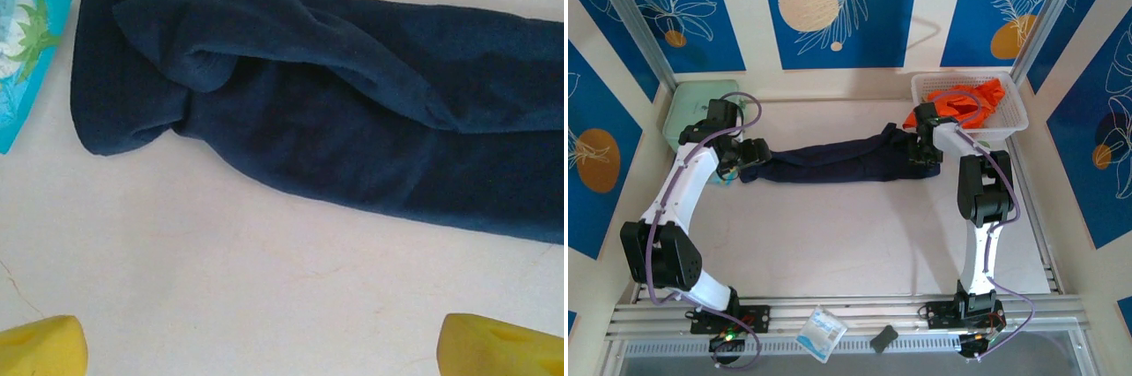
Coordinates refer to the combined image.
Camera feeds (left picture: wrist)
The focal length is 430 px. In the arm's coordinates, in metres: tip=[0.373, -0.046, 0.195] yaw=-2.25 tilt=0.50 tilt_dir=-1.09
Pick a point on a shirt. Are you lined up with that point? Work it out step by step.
Shirt: pixel (341, 112)
Where the gripper would land: (199, 236)
Gap right in the image ≈ 0.085 m
Gap up in the image ≈ 0.074 m
Image right, in the arm's axes = (cos(yaw), sin(yaw)) = (cos(-2.25), sin(-2.25)) = (-0.628, -0.778)
Image up, in the arm's axes = (-sin(yaw), cos(yaw)) = (0.778, -0.628)
Move = gap right · image right + gap up · image up = 0.085 · (-0.628, -0.778) + 0.074 · (0.778, -0.628) = (0.004, -0.113) m
Target = tip + move = (0.373, -0.046) + (0.004, -0.113) = (0.377, -0.159) m
Distance to move = √(0.004² + (-0.113)²) = 0.113 m
Lined up (within 0.02 m)? 0.113 ≥ 0.02, so no
